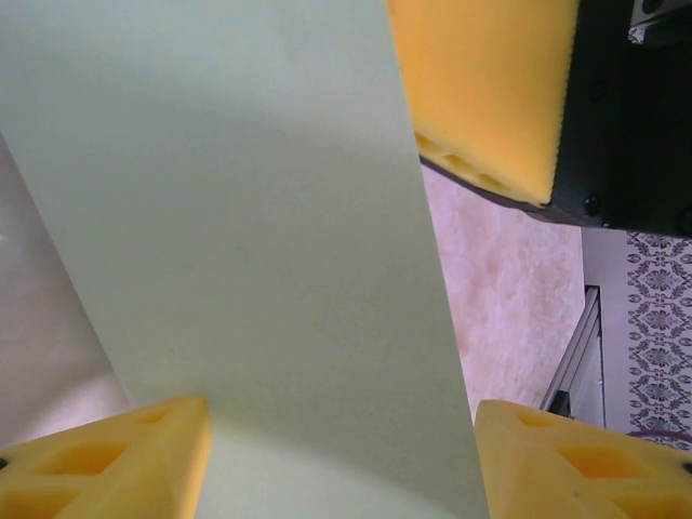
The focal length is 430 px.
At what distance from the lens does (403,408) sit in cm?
8.1

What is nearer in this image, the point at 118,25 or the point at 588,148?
the point at 118,25

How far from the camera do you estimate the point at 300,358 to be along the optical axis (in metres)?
0.083

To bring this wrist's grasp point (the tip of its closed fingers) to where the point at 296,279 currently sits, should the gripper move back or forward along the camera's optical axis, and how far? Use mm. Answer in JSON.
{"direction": "back", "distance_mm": 17}

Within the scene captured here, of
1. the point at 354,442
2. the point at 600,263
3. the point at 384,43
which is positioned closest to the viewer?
the point at 384,43

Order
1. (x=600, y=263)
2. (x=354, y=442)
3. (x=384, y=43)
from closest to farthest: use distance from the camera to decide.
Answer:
(x=384, y=43) → (x=354, y=442) → (x=600, y=263)

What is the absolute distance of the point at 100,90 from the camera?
7.4cm

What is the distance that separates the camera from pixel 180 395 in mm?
95

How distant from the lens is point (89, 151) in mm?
79

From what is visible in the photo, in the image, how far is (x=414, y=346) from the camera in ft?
0.249

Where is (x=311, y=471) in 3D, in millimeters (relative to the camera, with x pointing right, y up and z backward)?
(-6, -46, -92)

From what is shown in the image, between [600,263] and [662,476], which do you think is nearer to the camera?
[662,476]

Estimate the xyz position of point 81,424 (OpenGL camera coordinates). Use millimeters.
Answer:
(-62, -39, -102)

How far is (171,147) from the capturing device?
2.92 inches

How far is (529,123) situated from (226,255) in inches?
2.58

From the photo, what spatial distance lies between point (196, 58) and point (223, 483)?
92 mm

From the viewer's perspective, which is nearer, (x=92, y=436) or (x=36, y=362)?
(x=92, y=436)

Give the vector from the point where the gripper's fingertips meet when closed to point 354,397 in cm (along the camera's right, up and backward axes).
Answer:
(0.2, 0.8, 1.1)

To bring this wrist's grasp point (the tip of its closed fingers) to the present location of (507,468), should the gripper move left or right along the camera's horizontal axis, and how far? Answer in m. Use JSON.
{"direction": "right", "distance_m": 0.030}

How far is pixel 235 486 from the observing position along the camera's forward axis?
0.101 m

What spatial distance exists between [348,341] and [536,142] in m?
0.057

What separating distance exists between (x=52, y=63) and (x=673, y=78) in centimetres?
11.8

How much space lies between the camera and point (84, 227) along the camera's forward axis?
0.086 m

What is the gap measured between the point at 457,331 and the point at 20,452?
228 mm

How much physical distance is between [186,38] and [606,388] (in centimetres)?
76.5

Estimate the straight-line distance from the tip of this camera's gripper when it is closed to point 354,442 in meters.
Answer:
0.008

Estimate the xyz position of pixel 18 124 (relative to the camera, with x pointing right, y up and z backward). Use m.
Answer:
(-0.062, 0.027, -0.082)
